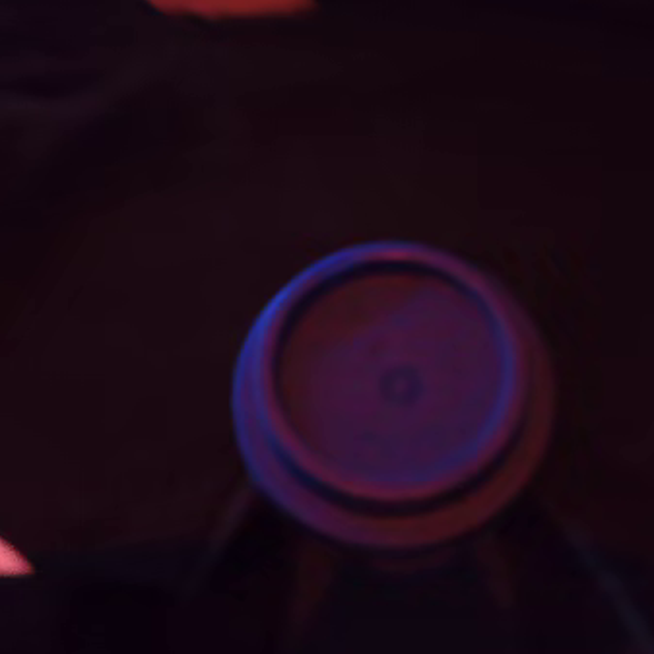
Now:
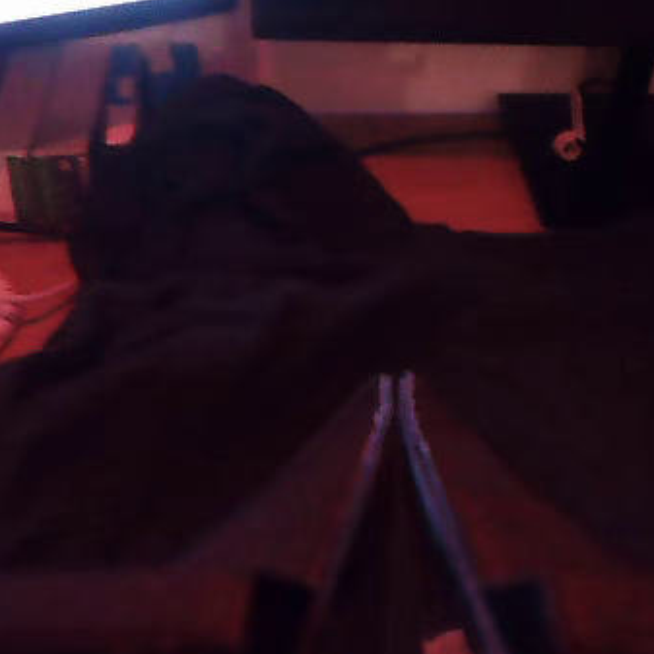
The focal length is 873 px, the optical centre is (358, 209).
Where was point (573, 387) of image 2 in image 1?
[325, 173]
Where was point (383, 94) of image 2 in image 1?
out of view
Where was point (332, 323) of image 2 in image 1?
[51, 142]
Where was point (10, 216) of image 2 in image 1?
out of view
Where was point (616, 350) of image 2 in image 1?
[371, 128]
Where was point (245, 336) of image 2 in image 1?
out of view
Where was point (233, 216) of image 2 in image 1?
out of view
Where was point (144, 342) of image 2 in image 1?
out of view
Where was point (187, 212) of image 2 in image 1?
out of view
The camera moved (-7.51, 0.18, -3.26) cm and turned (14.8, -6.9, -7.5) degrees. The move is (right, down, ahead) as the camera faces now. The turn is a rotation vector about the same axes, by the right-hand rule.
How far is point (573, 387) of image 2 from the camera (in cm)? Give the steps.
Same point in image 1: (325, 173)
Lens distortion: small
Without the rotation = (325, 173) rotated by (-14.8, 6.9, 7.5) degrees = (421, 404)
Shift in x = 421 - 573 = -152 px
Pixels from centre = 421 - 358 = 63 px
Depth = (focal length * move right - pixels from centre * move ahead) / shift = (873 * (-7.51) - 63 * (-3.26)) / (-152) = (-6556.23 - (-205.38)) / (-152) = -6350.85 / (-152) = 41.8 cm
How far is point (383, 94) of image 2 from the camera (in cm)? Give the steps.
Same point in image 1: out of view, so can't triangulate
Estimated depth: about 66.6 cm
